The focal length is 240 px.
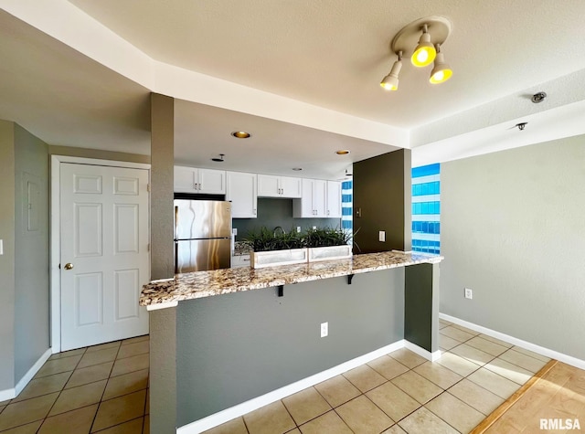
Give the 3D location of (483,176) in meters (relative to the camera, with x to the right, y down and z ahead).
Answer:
(2.28, -0.48, 2.86)

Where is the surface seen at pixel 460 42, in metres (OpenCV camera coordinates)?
(0.87, -0.90, 1.24)

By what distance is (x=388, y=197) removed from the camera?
2.68 metres

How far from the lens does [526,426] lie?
1.57 m

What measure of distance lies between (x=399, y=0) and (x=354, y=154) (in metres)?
1.79

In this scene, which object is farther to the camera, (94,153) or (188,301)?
(94,153)

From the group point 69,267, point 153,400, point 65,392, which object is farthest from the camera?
point 69,267

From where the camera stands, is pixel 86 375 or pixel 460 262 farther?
pixel 460 262

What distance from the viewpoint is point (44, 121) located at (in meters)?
1.82

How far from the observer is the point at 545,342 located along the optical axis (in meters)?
2.40

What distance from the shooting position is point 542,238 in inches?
95.9

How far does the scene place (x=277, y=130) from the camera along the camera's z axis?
1966mm

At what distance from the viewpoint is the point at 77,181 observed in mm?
2523

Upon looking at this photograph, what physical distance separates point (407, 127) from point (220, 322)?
7.99ft

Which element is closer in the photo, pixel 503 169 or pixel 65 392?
pixel 65 392

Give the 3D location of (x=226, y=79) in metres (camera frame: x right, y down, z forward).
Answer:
(-0.43, -0.90, 1.56)

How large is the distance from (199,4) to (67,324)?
3.18 metres

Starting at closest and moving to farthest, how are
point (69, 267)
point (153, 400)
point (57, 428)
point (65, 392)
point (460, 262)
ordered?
1. point (153, 400)
2. point (57, 428)
3. point (65, 392)
4. point (69, 267)
5. point (460, 262)

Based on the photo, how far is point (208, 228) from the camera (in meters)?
3.02

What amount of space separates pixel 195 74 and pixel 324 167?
88.3 inches

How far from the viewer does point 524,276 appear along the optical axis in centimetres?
254

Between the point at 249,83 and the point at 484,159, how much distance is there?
286 cm

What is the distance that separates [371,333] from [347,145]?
1.87 meters
